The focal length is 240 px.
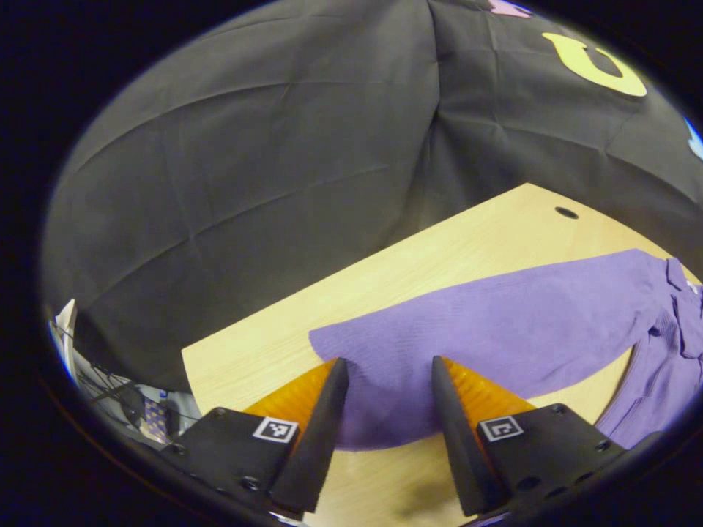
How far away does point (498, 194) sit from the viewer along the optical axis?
0.672 metres

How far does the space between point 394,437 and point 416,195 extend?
934 mm

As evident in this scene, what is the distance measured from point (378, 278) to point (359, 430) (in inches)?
6.56

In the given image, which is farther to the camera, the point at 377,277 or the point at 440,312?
the point at 377,277

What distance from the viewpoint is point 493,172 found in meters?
0.646

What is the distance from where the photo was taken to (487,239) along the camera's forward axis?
0.932 ft

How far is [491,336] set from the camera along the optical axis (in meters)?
0.153

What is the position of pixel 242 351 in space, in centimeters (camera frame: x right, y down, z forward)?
(-9.8, 8.5, 17.7)

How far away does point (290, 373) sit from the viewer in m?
0.157

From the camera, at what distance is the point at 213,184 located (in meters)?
0.525

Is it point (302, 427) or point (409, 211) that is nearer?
point (302, 427)

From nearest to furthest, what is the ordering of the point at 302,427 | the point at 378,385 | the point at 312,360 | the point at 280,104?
the point at 302,427
the point at 378,385
the point at 312,360
the point at 280,104

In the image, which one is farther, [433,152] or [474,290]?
[433,152]

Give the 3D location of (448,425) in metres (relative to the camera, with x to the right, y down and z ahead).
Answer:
(0.037, 0.078, 0.069)

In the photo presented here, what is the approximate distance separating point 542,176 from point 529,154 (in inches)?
3.64

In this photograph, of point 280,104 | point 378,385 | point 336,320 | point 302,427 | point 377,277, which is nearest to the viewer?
point 302,427

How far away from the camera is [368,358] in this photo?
5.92 inches

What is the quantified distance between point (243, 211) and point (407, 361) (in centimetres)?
62.8

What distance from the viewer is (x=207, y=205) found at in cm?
54.0

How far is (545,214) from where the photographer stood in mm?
339

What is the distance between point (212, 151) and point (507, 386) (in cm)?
75.1

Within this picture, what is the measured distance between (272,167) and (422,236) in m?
0.510

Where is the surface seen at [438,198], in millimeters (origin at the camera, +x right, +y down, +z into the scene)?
(362, -319, 916)
